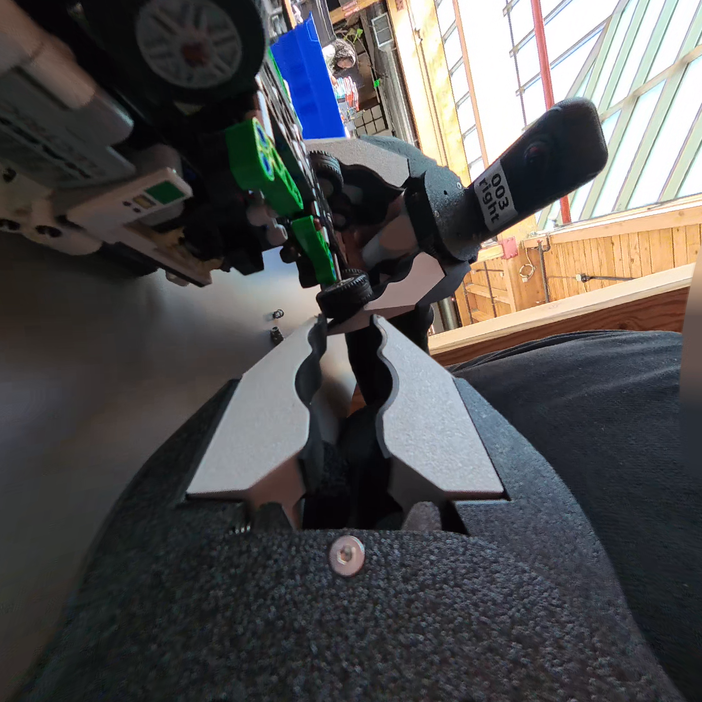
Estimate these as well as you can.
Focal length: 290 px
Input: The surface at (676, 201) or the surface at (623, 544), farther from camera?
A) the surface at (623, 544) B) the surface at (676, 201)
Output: B
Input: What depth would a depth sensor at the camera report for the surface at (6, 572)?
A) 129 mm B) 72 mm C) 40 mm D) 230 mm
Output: B
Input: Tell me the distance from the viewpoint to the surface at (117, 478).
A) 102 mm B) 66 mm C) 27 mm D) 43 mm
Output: A
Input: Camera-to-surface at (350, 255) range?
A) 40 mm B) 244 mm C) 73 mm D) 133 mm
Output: B
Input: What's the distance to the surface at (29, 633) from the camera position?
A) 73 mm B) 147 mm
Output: A
